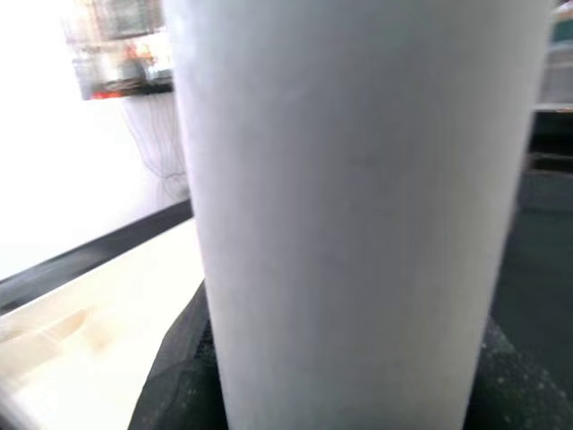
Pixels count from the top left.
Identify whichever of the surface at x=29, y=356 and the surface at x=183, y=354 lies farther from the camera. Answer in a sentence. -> Of the surface at x=29, y=356 and the surface at x=183, y=354, the one farther from the camera is the surface at x=29, y=356.
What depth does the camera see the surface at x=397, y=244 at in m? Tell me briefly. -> The surface at x=397, y=244 sits 0.046 metres from the camera.
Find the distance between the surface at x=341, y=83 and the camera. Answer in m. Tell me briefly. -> The depth of the surface at x=341, y=83 is 0.040 metres.
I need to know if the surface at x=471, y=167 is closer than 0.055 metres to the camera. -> Yes.
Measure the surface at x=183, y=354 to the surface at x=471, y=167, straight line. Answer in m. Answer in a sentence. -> The surface at x=183, y=354 and the surface at x=471, y=167 are 0.054 metres apart.
